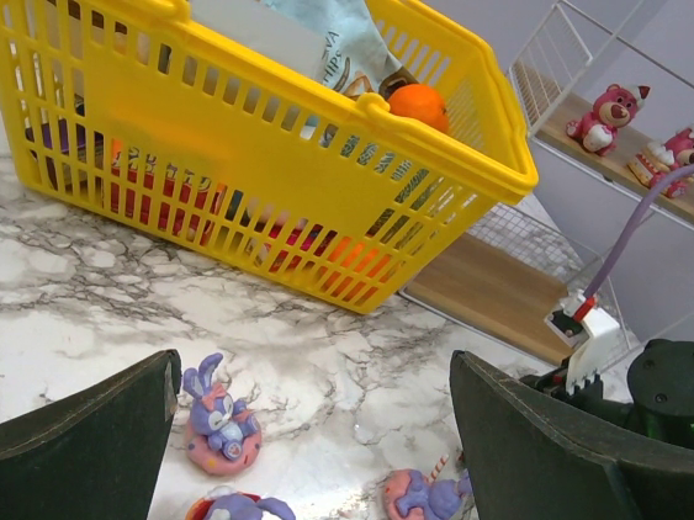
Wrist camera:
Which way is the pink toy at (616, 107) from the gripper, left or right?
Right
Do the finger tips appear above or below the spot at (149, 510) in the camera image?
Above
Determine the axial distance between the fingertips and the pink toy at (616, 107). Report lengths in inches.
13.1 inches
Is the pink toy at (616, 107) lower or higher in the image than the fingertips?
Higher
